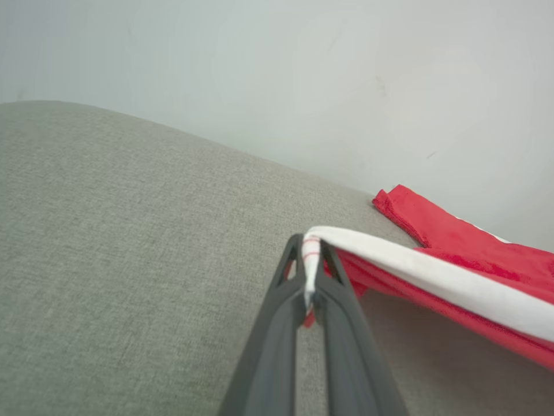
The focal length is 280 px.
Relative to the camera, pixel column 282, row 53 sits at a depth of 45.4 centimetres.
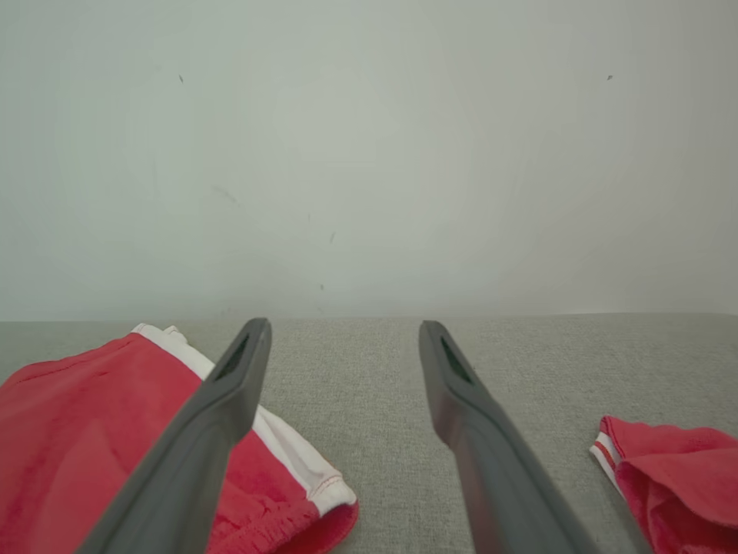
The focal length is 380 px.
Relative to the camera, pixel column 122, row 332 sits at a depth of 37.7 centimetres.
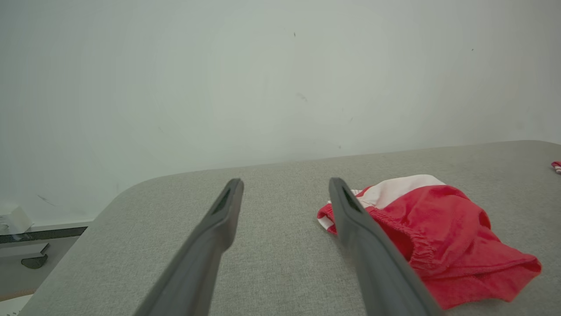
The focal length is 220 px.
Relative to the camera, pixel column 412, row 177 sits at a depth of 28.4 centimetres.
